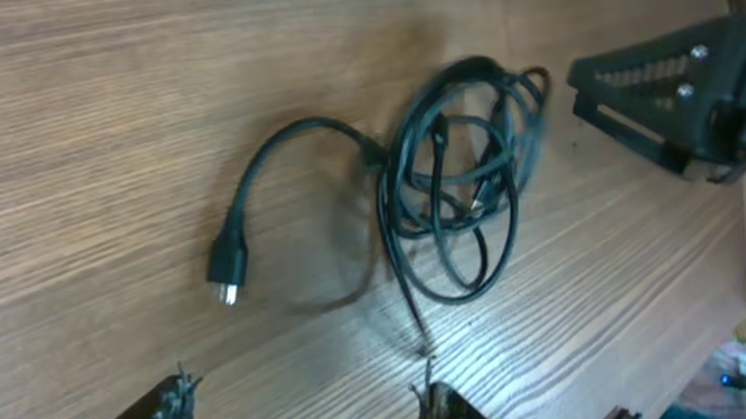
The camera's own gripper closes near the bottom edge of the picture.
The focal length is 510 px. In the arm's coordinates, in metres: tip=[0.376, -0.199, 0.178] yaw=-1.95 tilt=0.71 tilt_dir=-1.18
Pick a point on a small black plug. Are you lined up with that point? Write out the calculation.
Small black plug: at (226, 263)
Going straight down, the gripper lands at: (109, 292)
Error right in the picture ≈ 0.059 m
Error up in the picture ≈ 0.014 m
Picture right, in the arm's axes = (cos(yaw), sin(yaw)) = (cos(-1.95), sin(-1.95)) = (-0.370, -0.929)
Picture up, in the arm's axes = (-sin(yaw), cos(yaw)) = (0.929, -0.370)
Move = error right · picture right + error up · picture up = 0.059 · (-0.370, -0.929) + 0.014 · (0.929, -0.370) = (-0.009, -0.060) m
Goal = tip + move = (0.376, -0.199) + (-0.009, -0.060) = (0.367, -0.259) m
Length of the move = √((-0.009)² + (-0.060)²) = 0.061 m
Lined up (within 0.02 m)? 0.061 ≥ 0.02, so no
